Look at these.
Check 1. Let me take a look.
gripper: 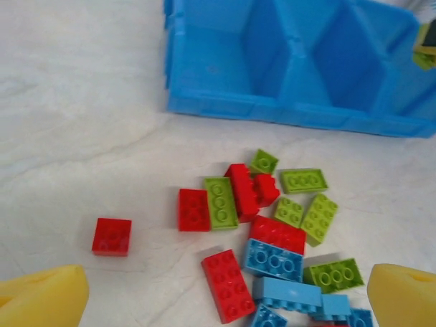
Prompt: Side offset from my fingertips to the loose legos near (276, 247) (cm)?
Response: Looks like 5.5 cm to the right.

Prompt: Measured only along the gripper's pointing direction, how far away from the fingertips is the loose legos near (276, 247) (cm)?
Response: 17.0 cm along the approach axis.

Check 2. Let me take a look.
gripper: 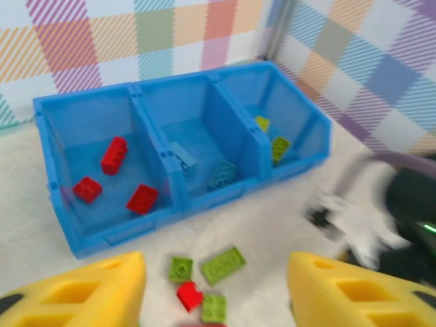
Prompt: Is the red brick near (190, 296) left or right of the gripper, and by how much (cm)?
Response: 3.1 cm to the left to line up with the red brick near (190, 296).

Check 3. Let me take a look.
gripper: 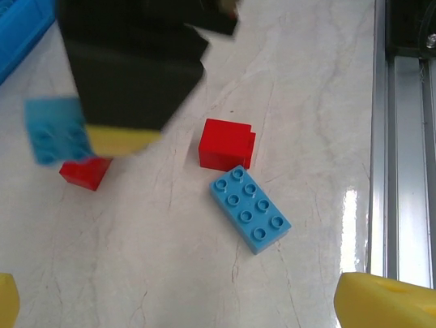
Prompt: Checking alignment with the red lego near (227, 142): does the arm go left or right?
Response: right

